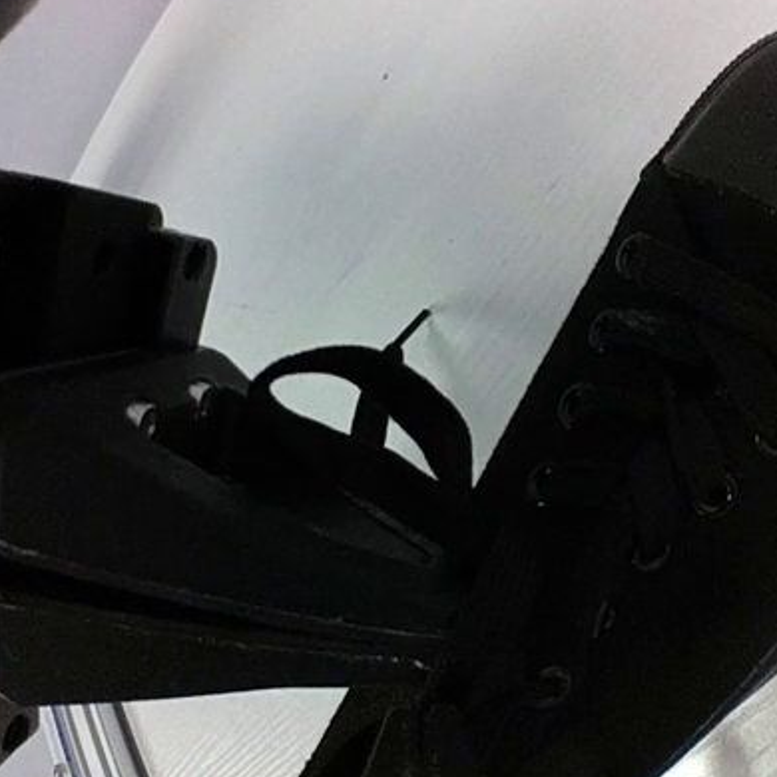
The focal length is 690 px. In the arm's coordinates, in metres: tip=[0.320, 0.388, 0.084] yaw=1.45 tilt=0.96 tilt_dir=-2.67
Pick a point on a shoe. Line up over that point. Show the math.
Shoe: pixel (734, 431)
Where the gripper would land: (559, 691)
Gap right in the picture ≈ 0.036 m
Gap up in the picture ≈ 0.048 m
Picture right, in the arm's axes = (cos(yaw), sin(yaw)) = (cos(1.45), sin(1.45)) = (0.121, 0.993)
Picture up, in the arm's axes = (-sin(yaw), cos(yaw)) = (-0.993, 0.121)
Move = gap right × picture right + gap up × picture up = 0.036 × (0.121, 0.993) + 0.048 × (-0.993, 0.121) = (-0.043, 0.042) m
Target = tip + move = (0.320, 0.388) + (-0.043, 0.042) = (0.277, 0.430) m
Length of the move = √((-0.043)² + 0.042²) = 0.060 m
Lined up to begin with (within 0.02 m)? 0.060 ≥ 0.02, so no
